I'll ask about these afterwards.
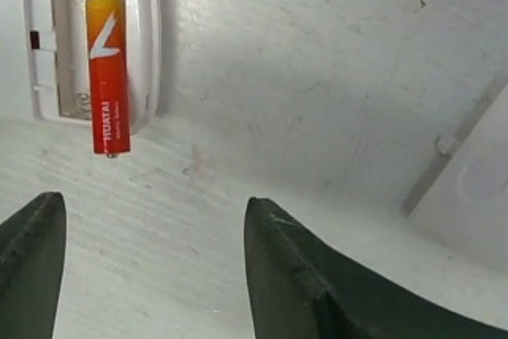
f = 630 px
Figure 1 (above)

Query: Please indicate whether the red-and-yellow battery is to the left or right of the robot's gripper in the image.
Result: left
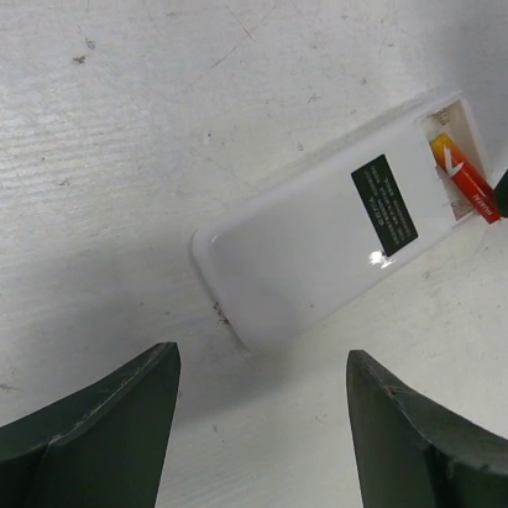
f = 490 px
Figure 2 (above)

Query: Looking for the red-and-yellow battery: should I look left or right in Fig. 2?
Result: right
